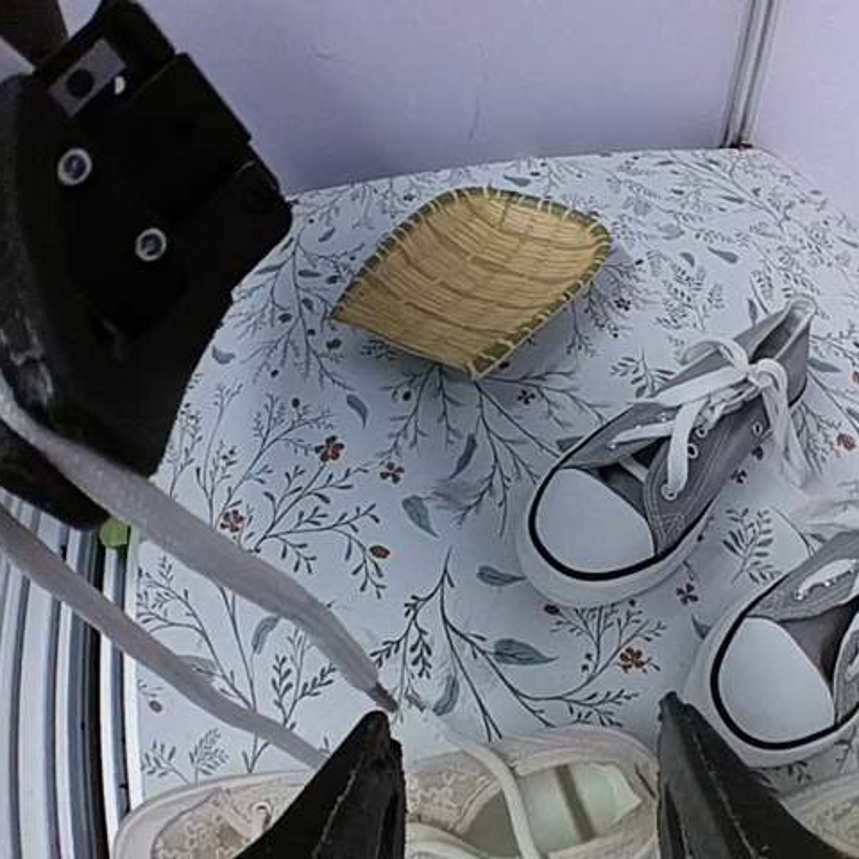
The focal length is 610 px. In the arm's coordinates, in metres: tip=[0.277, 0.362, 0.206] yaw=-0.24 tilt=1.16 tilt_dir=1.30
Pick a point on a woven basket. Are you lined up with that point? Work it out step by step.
Woven basket: pixel (480, 267)
Where the gripper would land if lowered straight down: (510, 804)
Gap right in the image ~ -0.020 m
Gap up in the image ~ 0.398 m
Image right, in the arm's axes = (cos(yaw), sin(yaw)) = (cos(-0.24), sin(-0.24)) = (0.971, -0.238)
Image up, in the arm's axes = (-sin(yaw), cos(yaw)) = (0.238, 0.971)
Move = gap right * image right + gap up * image up = -0.020 * (0.971, -0.238) + 0.398 * (0.238, 0.971) = (0.075, 0.391) m
Target = tip + move = (0.277, 0.362) + (0.075, 0.391) = (0.352, 0.753) m
Distance to move = sqrt(0.075**2 + 0.391**2) = 0.398 m
Lined up (within 0.02 m)? 0.398 >= 0.02, so no
